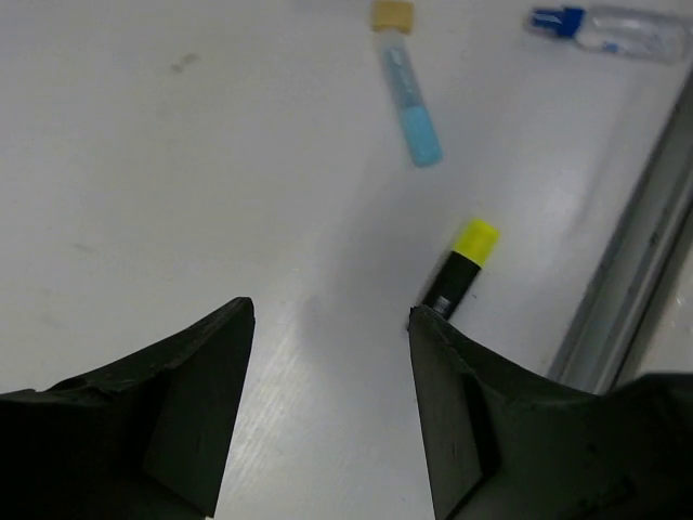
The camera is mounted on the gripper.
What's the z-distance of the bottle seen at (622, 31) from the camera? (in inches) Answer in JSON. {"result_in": 14.3}
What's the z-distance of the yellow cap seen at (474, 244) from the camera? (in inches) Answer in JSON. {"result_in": 13.1}
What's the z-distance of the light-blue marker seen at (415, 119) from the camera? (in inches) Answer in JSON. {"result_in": 13.3}
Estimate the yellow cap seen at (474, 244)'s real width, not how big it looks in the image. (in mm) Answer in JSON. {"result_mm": 26}
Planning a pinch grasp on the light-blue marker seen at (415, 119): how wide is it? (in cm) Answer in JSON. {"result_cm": 2.2}
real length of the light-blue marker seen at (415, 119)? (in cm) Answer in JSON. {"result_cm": 12.4}
